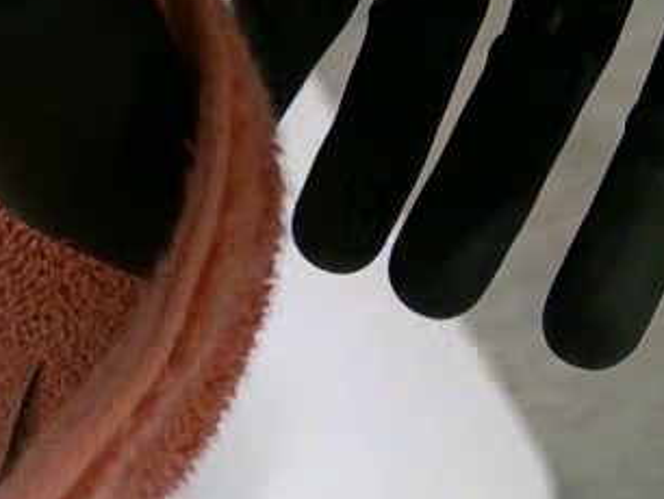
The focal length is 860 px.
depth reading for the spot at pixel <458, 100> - 71 cm
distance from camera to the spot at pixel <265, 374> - 50 cm
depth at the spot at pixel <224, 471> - 43 cm
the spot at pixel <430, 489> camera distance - 58 cm
